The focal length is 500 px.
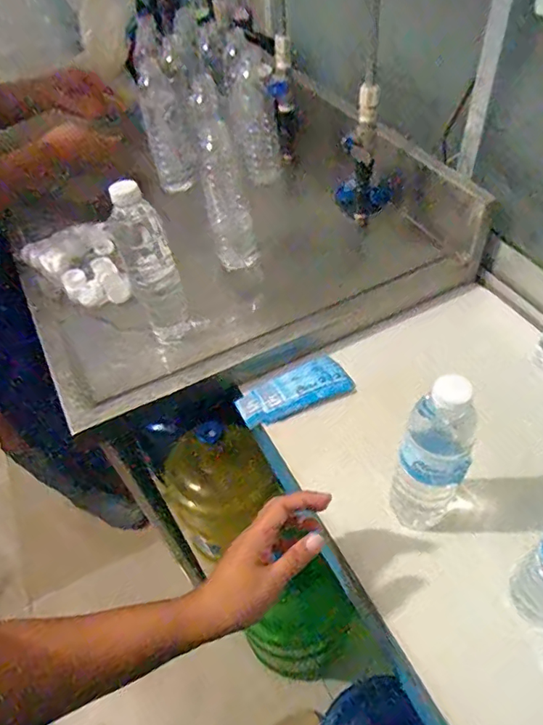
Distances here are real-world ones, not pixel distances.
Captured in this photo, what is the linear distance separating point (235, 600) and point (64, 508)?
129.3 cm

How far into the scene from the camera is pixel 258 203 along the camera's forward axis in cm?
76.7

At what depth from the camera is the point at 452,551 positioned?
51.3 centimetres

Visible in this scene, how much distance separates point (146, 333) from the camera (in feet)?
2.30

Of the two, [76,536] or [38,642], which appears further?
[76,536]

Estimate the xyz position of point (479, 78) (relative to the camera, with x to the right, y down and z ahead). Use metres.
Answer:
(0.270, -0.366, 0.663)

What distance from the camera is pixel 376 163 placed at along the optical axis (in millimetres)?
765

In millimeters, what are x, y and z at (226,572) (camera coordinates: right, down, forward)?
(-37, 177, 417)

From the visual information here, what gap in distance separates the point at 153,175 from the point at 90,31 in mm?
538

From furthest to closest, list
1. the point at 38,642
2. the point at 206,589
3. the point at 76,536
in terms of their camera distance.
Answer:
1. the point at 76,536
2. the point at 206,589
3. the point at 38,642

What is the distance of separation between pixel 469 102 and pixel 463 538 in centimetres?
57.3

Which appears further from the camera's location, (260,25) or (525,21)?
(260,25)

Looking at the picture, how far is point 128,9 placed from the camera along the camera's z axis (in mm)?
1253

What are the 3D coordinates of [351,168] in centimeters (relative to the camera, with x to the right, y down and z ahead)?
(12.2, -29.0, 77.1)

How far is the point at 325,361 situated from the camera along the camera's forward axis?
68.2 centimetres

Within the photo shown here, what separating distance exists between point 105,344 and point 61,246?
217 mm

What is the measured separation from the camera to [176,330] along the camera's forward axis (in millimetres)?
699

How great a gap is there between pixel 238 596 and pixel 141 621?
0.08 metres

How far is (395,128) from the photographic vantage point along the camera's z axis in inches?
29.13

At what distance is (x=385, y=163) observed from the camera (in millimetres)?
767

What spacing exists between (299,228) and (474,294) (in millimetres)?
285

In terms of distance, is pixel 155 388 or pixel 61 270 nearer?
pixel 155 388

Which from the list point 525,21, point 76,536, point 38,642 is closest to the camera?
point 38,642
